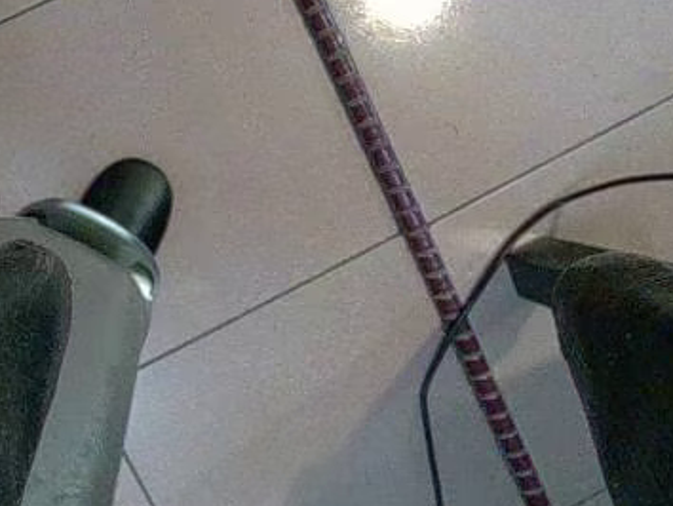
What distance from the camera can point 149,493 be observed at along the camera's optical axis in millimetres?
672

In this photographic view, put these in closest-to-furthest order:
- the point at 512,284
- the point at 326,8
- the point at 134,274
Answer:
the point at 134,274
the point at 326,8
the point at 512,284

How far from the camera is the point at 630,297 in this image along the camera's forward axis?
91 mm

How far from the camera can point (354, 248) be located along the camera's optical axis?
681 mm

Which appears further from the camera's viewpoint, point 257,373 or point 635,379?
point 257,373

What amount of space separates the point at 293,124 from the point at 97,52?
17.3 cm

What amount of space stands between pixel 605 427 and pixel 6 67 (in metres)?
0.592

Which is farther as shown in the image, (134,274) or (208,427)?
(208,427)

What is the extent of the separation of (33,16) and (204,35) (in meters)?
0.138

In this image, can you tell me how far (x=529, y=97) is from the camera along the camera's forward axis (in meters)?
0.704

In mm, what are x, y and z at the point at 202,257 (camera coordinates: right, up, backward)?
(-117, -4, -647)

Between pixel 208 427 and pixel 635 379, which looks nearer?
pixel 635 379

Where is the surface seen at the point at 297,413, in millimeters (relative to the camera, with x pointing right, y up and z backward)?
(-37, -145, -694)

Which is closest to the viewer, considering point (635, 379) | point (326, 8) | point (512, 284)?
point (635, 379)

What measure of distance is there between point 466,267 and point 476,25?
214 millimetres

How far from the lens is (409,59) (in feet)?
2.180

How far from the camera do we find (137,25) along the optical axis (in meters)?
0.601

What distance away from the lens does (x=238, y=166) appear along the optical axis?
64.1cm

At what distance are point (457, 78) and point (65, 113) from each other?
338 millimetres

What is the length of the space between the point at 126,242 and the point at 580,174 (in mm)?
485

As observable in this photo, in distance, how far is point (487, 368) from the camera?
72.6 centimetres

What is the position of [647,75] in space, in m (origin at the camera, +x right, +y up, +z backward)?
(0.284, 0.165, -0.735)

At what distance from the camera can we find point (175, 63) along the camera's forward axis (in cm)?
61.3
